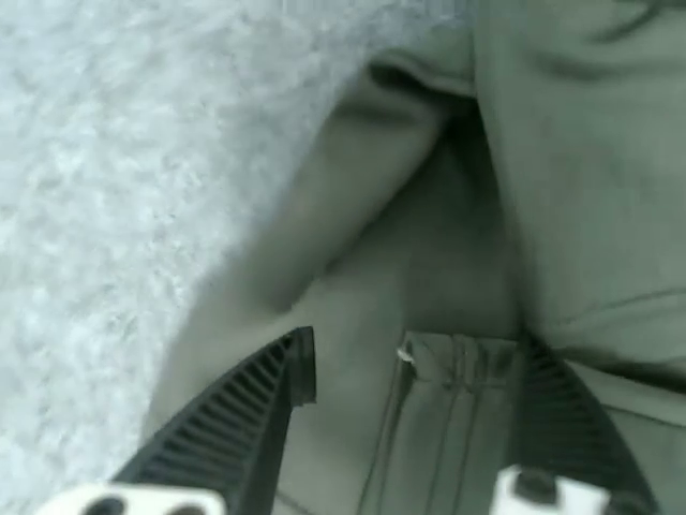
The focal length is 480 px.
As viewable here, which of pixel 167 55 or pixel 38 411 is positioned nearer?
pixel 167 55

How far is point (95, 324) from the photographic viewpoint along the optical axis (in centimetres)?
15.4

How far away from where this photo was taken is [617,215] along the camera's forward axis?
10.6cm

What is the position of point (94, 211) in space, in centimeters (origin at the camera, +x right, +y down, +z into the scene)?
(-7.4, -1.4, 14.7)

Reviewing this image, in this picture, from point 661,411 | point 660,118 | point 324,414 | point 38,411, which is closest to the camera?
point 660,118

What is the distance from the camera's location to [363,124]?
0.119m

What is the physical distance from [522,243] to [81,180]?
125mm

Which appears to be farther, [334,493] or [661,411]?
[334,493]

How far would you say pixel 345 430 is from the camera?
5.48 inches

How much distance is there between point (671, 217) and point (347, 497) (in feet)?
0.363

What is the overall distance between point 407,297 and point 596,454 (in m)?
0.060

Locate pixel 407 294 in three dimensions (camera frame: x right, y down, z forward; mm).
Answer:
(18, 10, 132)

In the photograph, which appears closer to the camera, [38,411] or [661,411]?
[661,411]

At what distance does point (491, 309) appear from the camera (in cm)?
12.8

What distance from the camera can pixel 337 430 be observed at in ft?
0.458

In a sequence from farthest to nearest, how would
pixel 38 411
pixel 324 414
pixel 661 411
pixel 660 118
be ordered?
1. pixel 38 411
2. pixel 324 414
3. pixel 661 411
4. pixel 660 118

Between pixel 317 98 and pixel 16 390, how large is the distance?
0.136m

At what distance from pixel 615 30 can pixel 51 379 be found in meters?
0.182

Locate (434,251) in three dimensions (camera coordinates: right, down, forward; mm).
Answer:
(25, -2, 130)

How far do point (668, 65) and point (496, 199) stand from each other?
45 mm

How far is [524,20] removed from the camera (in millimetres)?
98

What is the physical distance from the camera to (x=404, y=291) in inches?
5.21

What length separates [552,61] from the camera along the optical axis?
0.321ft
